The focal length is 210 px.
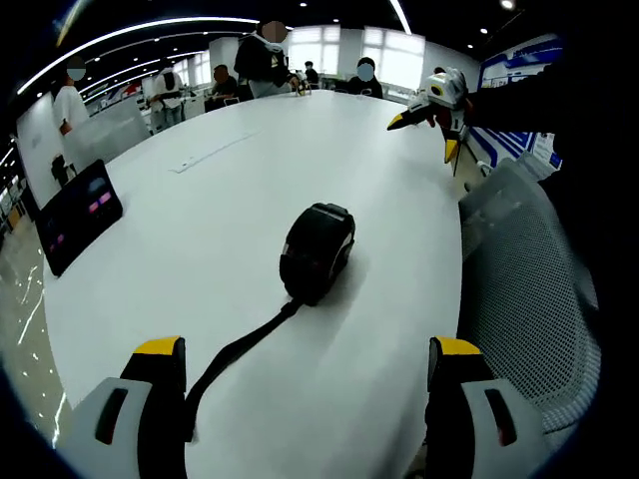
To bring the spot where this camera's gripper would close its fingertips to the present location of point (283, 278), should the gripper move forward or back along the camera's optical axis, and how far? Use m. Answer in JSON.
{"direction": "forward", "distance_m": 0.070}

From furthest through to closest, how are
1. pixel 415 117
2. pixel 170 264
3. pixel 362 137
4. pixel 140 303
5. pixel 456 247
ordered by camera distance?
1. pixel 362 137
2. pixel 415 117
3. pixel 456 247
4. pixel 170 264
5. pixel 140 303

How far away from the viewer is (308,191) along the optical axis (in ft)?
1.160

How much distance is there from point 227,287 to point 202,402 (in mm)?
128

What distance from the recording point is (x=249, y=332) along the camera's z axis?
0.184 metres

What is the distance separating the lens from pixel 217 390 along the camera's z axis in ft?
0.457

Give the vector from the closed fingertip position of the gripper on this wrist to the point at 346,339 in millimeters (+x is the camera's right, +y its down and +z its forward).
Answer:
(27, 34, 69)

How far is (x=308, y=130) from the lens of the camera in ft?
1.991

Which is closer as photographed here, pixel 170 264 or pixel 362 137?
pixel 170 264

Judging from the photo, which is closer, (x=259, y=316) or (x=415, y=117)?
(x=259, y=316)

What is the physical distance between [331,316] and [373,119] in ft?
3.013

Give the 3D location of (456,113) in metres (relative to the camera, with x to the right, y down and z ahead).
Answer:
(0.275, -0.251, 0.281)

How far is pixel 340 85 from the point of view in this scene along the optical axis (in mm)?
1762

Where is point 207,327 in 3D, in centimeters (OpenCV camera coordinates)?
(-10.8, 8.6, 18.2)

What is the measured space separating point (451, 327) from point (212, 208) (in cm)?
38.0

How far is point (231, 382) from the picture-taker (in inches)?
5.78

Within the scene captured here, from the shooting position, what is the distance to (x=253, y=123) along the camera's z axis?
2.232 ft

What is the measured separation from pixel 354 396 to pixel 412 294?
0.432ft

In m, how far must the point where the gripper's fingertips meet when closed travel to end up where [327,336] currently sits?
0.078

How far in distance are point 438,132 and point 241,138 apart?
0.961m

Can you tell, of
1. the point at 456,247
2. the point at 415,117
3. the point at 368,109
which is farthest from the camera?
the point at 368,109

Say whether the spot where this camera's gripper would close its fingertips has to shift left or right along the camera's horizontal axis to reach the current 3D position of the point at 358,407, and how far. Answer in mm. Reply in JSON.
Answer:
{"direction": "right", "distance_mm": 35}

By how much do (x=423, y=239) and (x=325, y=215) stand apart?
0.193 m

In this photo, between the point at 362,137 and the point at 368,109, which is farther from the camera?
the point at 368,109

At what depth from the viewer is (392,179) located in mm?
406

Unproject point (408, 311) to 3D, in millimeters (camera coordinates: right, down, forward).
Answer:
(104, 76, 207)

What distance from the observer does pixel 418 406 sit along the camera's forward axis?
13.4 centimetres
